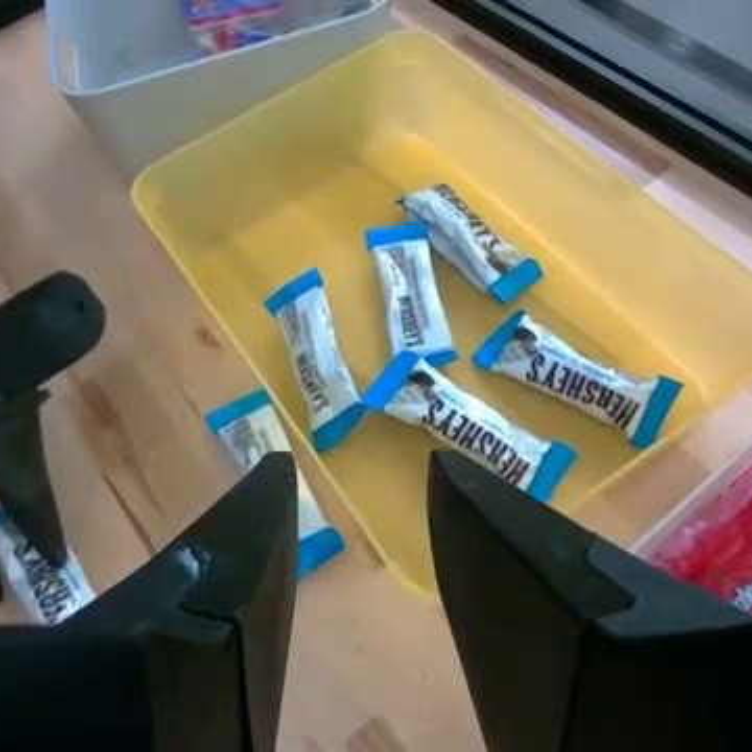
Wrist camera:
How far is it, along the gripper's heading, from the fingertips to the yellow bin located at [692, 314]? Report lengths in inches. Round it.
8 in.

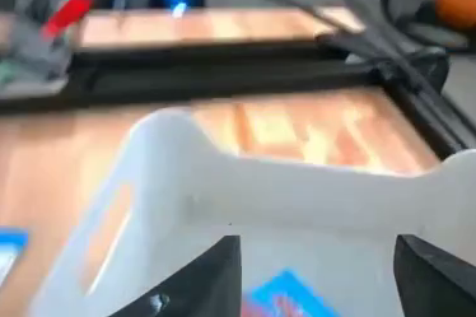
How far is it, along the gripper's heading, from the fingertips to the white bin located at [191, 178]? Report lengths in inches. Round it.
5 in.

